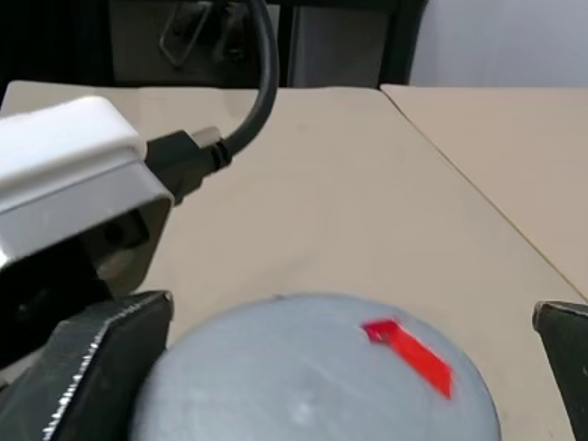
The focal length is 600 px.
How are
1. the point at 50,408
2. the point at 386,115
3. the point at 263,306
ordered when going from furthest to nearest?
1. the point at 386,115
2. the point at 263,306
3. the point at 50,408

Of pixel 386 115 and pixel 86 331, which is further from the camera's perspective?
pixel 386 115

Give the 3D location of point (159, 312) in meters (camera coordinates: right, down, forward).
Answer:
(-0.022, 0.015, 0.096)

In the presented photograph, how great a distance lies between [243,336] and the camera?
0.264 feet

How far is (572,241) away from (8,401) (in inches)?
17.92

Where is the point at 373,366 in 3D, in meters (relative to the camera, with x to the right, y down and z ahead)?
(0.010, 0.019, 0.077)

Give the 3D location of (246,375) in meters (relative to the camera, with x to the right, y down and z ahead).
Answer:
(-0.006, 0.020, 0.075)

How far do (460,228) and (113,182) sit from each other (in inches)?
14.69

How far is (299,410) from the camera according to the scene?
0.07 m

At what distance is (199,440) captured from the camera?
0.07 meters

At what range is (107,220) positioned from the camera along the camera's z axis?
11.2cm

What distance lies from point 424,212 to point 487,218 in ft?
0.17

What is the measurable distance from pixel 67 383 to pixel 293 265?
1.055 ft

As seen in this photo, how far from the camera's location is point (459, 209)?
18.73 inches

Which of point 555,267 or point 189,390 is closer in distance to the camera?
point 189,390

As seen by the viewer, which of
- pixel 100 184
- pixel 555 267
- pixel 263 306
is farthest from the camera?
pixel 555 267

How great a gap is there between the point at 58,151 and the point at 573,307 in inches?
3.65

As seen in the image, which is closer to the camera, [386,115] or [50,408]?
[50,408]

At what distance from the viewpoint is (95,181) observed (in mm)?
114

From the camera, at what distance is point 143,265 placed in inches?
5.45

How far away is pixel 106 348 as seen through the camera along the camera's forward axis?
0.238 feet

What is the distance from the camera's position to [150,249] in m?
0.13

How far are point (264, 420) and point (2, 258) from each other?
0.06m
